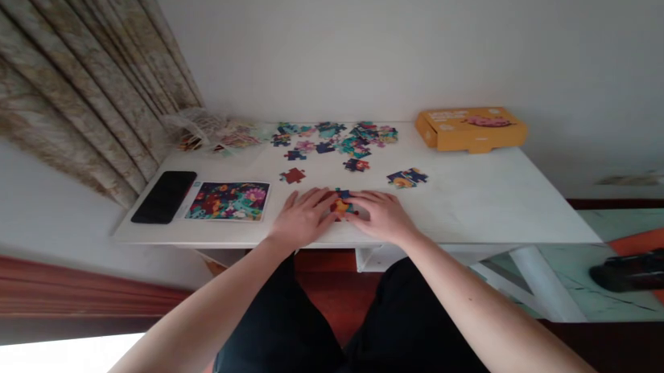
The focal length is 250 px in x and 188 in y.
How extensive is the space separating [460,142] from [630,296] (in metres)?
0.65

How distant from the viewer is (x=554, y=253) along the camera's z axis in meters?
0.77

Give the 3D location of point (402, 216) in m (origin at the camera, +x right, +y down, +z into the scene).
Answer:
(0.122, 0.068, 0.463)

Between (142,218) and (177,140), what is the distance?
0.28m

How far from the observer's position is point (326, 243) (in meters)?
0.47

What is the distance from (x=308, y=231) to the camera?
1.480ft

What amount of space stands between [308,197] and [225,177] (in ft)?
0.73

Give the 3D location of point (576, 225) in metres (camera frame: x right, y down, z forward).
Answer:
(0.454, 0.094, 0.509)

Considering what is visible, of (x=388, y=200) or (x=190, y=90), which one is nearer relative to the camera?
(x=388, y=200)

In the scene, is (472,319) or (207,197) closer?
(472,319)

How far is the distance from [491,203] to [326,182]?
1.115 feet

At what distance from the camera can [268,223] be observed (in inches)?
19.77

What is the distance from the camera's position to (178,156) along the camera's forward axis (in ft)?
1.96

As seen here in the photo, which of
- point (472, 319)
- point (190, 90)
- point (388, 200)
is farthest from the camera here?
point (190, 90)

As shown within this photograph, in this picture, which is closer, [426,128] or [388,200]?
[388,200]

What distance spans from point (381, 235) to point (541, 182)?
0.42 meters

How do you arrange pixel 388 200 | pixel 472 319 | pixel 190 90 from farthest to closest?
pixel 190 90 → pixel 388 200 → pixel 472 319

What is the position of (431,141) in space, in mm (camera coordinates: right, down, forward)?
(249, -155, 637)

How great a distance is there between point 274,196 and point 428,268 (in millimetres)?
328

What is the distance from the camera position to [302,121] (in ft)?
2.37

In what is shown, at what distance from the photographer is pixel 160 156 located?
22.76 inches

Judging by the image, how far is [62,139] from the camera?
1.067ft

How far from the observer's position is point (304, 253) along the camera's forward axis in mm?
1171
